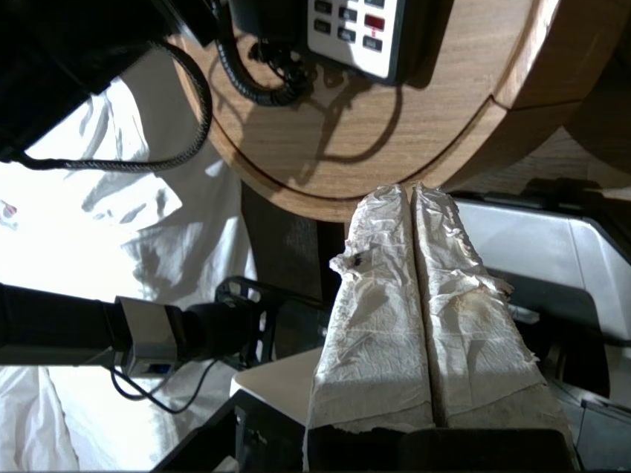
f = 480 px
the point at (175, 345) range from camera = 64.8 cm.
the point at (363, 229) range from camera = 10.6 cm.
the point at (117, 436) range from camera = 107.2 cm.
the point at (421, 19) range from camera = 28.3 cm.
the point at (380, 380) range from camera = 7.6 cm.
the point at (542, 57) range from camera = 25.7 cm.
